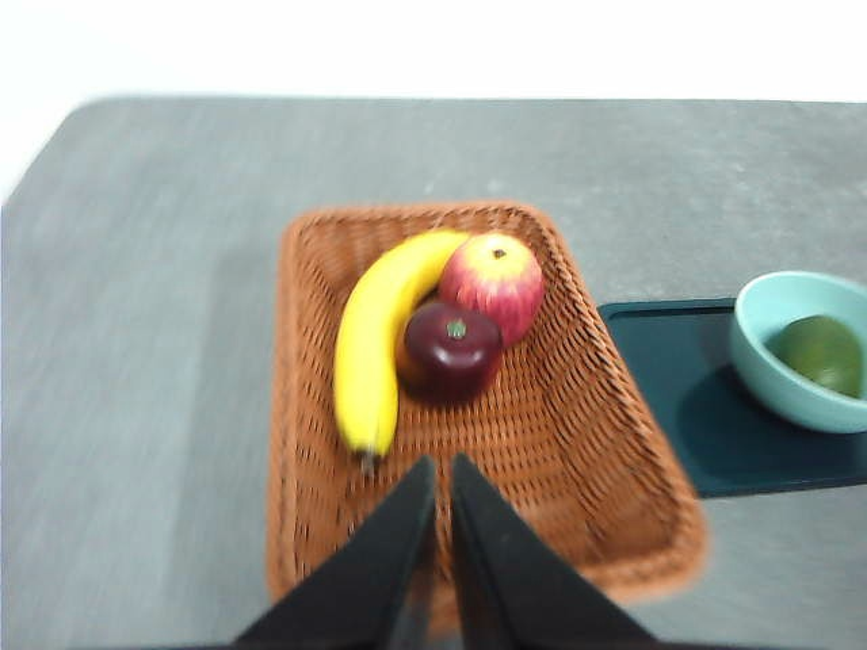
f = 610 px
Q: In the real world, how wide is the dark maroon round fruit?
A: 6.0 centimeters
Q: In the real world, how wide is the red-orange round apple at 492,276?
A: 6.5 centimeters
Q: How far off is the red-orange round apple at 492,276 from whoever took this picture?
A: 38.1 centimeters
Q: How far off is the dark maroon round fruit from whoever took this picture?
A: 34.5 centimeters
Q: I'd like to know the distance between the dark maroon round fruit at 450,345 and the dark teal tray at 733,446.
A: 19.3 centimeters
